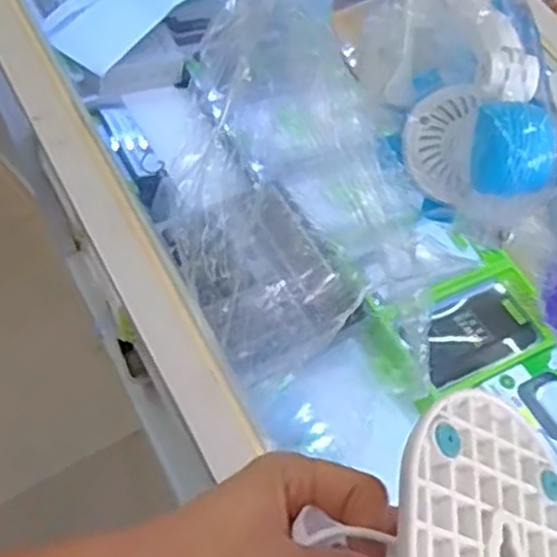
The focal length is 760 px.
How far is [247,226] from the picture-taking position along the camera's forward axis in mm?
764

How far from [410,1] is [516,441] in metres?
0.34

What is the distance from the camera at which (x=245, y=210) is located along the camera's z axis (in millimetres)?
764

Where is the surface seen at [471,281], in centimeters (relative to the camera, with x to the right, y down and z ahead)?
(19.8, 0.3, 76.5)

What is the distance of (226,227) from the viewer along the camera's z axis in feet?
2.50

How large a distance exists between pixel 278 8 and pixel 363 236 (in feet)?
1.43

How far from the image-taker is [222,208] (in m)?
0.76

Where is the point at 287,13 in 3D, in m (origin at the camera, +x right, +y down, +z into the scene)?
(0.014, -0.364, 1.047)

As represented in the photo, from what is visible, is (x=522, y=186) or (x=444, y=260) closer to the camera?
(x=522, y=186)

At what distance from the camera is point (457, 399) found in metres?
0.26

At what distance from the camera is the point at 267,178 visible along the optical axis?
0.77 metres

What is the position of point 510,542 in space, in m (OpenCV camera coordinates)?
(0.076, 0.086, 0.243)

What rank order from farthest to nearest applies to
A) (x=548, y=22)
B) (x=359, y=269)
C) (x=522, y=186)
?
(x=359, y=269) > (x=548, y=22) > (x=522, y=186)

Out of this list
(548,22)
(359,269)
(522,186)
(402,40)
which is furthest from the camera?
(359,269)

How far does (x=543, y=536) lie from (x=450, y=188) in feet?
0.83

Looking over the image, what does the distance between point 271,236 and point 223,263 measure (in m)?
0.06

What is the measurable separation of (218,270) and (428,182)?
1.043 feet

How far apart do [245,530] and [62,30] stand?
72.1 centimetres

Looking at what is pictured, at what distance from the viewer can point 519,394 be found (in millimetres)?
699

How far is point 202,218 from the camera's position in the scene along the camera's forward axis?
75.6 cm

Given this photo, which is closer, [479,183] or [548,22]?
[479,183]

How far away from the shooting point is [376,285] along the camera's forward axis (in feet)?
2.49
